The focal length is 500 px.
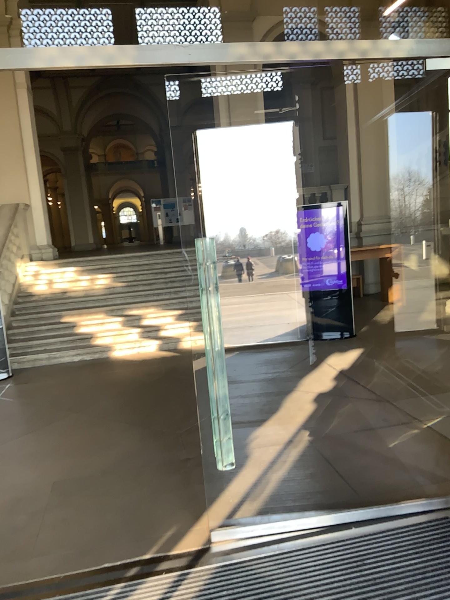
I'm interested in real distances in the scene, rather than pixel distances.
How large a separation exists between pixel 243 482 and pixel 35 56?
2.54 meters

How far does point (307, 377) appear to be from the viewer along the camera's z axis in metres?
4.97

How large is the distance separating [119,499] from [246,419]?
1.40 meters

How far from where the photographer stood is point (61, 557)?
2.50 metres

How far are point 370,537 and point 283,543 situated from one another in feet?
1.40

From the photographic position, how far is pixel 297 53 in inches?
86.4

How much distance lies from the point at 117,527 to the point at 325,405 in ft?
6.94

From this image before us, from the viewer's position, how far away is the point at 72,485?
323 cm

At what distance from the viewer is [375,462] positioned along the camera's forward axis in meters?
3.24

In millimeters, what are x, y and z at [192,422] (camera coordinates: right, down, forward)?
(-265, 1072, 4176)

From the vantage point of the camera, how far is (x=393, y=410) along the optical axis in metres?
4.03

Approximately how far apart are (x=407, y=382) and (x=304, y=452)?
5.65ft

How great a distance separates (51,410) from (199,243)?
10.0ft

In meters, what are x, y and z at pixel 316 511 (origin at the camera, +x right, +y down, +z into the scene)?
(0.50, 1.18, 2.71)

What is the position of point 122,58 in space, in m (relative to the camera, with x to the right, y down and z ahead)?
(-0.43, -0.98, 2.09)

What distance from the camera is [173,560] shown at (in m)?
2.43

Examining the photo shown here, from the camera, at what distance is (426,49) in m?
2.35

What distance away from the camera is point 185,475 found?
128 inches
